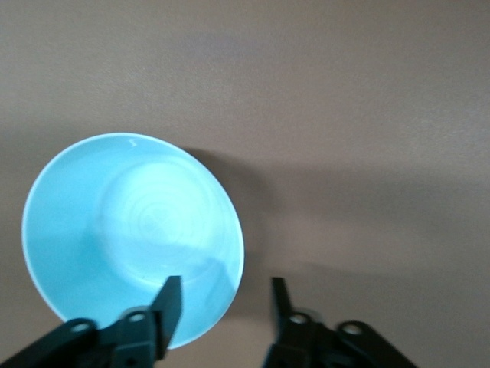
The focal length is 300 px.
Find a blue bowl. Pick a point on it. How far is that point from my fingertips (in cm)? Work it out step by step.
Where the fingertips would meet: at (227, 293), depth ≈ 16.4 cm
Blue bowl: at (125, 212), depth ≈ 19.1 cm
Ahead = object depth − fingertip depth = 19.1 − 16.4 = 2.7 cm
Right of the fingertips ≈ -6.8 cm
Down from the fingertips ≈ -4.2 cm
Distance = √(ahead² + right² + down²) = √(2.7² + (-6.8)² + (-4.2)²) = 8.4 cm
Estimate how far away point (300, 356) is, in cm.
8.8
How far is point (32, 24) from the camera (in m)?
0.184
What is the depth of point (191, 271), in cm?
19.4
